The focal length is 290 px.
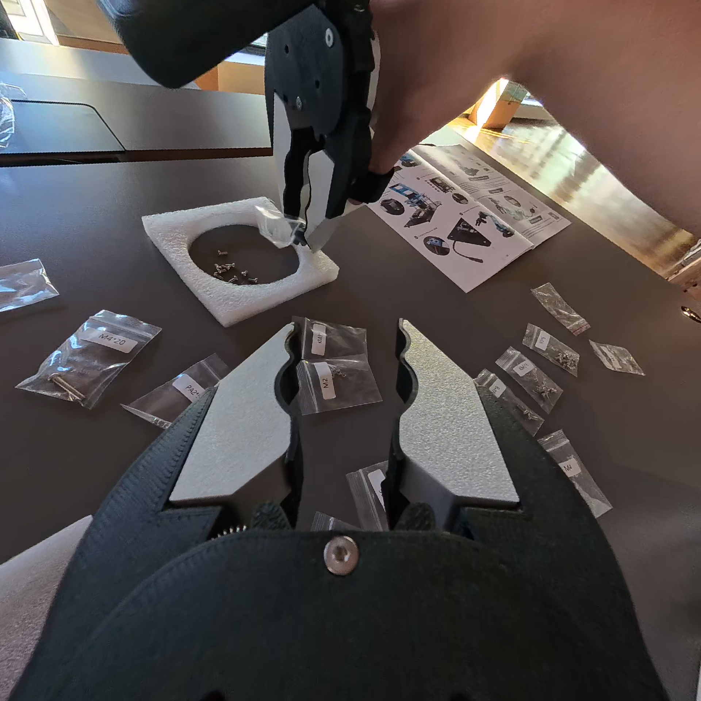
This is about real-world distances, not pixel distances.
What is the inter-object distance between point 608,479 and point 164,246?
39.5 centimetres

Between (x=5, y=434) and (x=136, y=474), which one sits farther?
(x=5, y=434)

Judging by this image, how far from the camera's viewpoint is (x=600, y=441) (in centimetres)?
25.9

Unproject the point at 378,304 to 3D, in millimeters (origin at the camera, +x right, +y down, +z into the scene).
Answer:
(27, -43, 277)

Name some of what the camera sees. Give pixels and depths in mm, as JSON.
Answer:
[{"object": "worktop", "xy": [436, 299], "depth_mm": 306}]

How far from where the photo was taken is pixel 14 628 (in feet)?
0.362

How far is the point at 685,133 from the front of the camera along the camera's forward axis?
15.4 centimetres

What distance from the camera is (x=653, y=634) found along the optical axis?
0.180 metres

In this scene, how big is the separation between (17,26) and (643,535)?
11.767 ft

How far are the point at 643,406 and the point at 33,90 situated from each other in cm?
71.4

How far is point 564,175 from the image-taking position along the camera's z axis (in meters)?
4.942

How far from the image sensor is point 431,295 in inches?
12.11

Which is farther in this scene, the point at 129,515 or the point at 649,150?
the point at 649,150

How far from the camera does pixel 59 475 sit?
5.57 inches

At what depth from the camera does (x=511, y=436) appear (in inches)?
2.99

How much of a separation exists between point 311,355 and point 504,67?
0.665 feet

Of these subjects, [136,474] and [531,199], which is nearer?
[136,474]

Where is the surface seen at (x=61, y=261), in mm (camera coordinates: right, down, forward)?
(-202, -62, 206)
